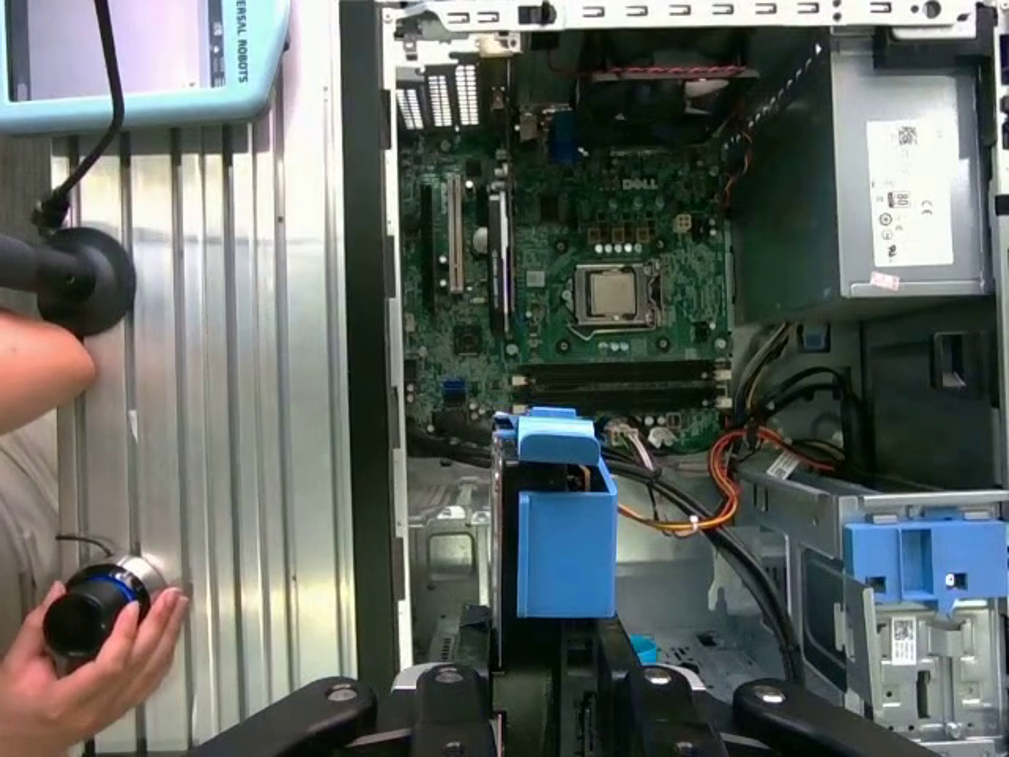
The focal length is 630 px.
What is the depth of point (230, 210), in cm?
48.0
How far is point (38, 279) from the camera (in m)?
0.420
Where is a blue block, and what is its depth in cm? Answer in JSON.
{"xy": [934, 563], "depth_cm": 31.3}
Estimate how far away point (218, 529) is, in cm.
47.6
